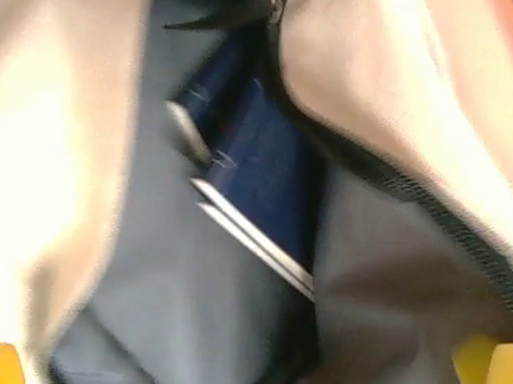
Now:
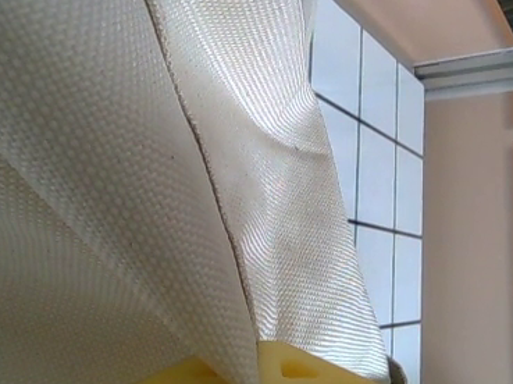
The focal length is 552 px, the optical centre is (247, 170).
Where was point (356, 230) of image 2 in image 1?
hidden
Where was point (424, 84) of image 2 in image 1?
out of view
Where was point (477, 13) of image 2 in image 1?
out of view
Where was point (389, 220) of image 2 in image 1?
hidden
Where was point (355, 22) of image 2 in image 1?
hidden
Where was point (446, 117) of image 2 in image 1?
out of view
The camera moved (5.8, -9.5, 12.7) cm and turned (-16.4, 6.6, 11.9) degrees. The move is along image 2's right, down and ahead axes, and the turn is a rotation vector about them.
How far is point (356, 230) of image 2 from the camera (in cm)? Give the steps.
In image 1: hidden, so can't triangulate
Depth by eye ≈ 52.3 cm
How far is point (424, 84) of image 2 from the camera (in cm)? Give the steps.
In image 1: out of view, so can't triangulate
Depth by eye ≈ 74.6 cm
